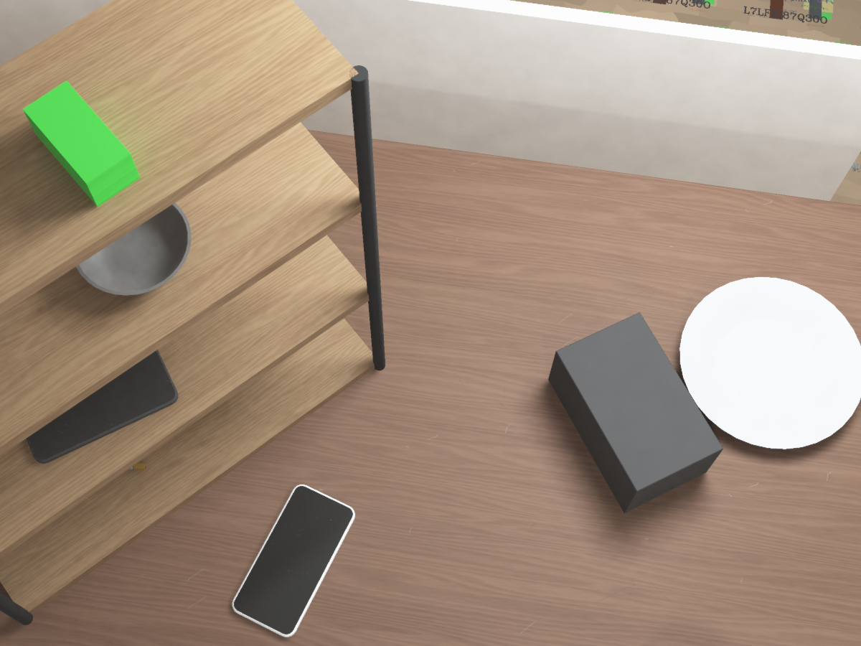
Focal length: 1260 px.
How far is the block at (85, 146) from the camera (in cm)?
90.1
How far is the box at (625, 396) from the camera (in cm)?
141.1
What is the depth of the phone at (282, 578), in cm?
138.1
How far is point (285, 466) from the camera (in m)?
1.455
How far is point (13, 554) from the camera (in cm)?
139.7
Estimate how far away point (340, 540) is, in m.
1.413
